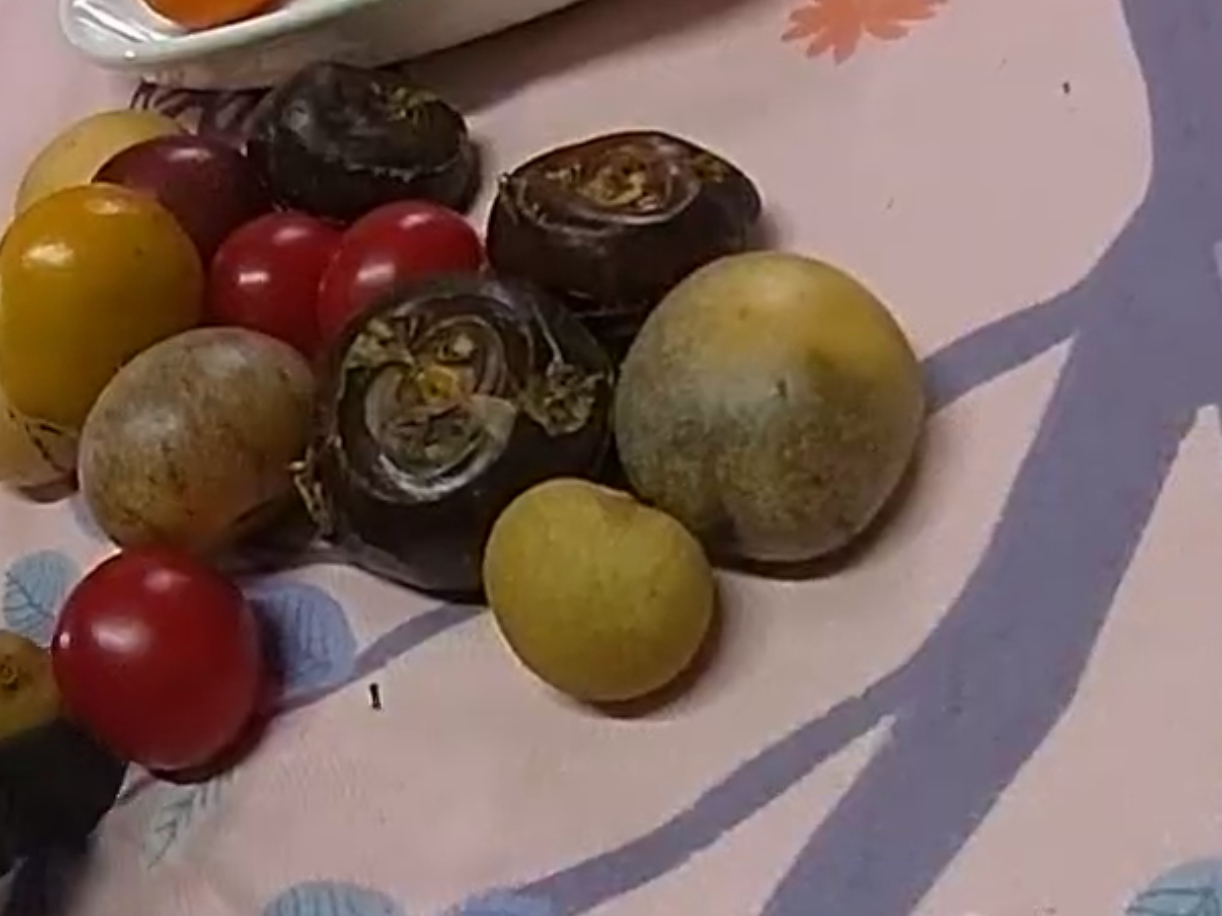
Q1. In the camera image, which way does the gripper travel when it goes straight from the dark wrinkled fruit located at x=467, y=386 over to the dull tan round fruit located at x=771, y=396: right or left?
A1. Right

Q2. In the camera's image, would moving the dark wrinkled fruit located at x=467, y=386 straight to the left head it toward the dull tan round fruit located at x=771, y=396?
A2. No

